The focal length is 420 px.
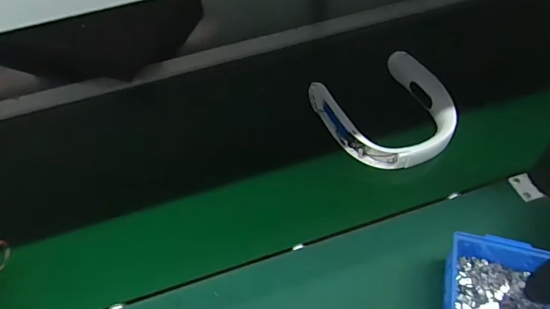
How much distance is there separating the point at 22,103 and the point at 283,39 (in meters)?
0.543

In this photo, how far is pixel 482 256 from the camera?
54.4cm

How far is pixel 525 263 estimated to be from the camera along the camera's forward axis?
506mm

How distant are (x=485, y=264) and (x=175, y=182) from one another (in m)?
0.612

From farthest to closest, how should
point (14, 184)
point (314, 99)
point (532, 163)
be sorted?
point (14, 184) → point (314, 99) → point (532, 163)

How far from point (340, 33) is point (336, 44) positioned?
3.0 centimetres

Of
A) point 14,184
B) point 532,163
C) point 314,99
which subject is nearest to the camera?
point 532,163

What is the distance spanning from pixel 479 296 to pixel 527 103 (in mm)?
364

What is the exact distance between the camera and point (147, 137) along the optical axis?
0.895 meters

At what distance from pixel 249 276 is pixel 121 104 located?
521 mm

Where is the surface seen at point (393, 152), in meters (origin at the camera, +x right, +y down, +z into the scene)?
(0.177, -0.004, 0.626)

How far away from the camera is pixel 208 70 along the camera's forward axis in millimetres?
892

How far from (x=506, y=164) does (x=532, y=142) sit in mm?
47

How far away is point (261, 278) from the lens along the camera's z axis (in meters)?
0.535

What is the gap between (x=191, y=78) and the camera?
89.5 centimetres

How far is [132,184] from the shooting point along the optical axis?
0.892m

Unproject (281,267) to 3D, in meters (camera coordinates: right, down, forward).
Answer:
(0.009, 0.148, 0.544)

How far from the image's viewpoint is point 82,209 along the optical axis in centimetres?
87.4

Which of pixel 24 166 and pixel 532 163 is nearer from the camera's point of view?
pixel 532 163

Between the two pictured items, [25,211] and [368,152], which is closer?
[368,152]

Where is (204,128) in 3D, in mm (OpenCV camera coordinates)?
(-153, -57, 901)

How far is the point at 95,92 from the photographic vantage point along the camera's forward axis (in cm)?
86.5

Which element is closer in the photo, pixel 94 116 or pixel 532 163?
pixel 532 163
